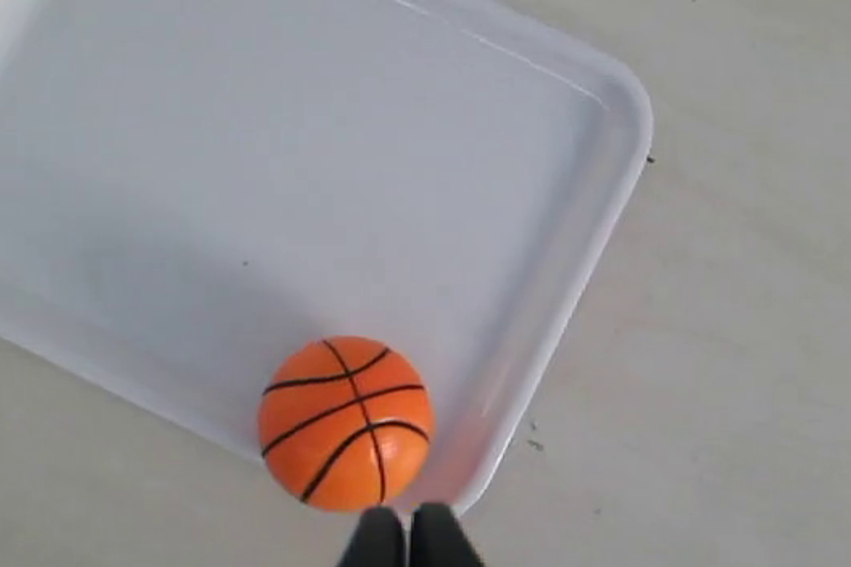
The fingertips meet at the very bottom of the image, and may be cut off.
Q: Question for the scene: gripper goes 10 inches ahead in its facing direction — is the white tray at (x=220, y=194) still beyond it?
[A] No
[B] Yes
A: A
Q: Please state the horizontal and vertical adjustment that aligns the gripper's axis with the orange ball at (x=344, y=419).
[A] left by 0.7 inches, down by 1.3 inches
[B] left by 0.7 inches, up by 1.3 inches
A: A
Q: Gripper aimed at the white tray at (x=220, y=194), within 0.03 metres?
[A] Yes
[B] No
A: B
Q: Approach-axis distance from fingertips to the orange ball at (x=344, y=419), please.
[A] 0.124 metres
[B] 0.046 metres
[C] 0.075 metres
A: A
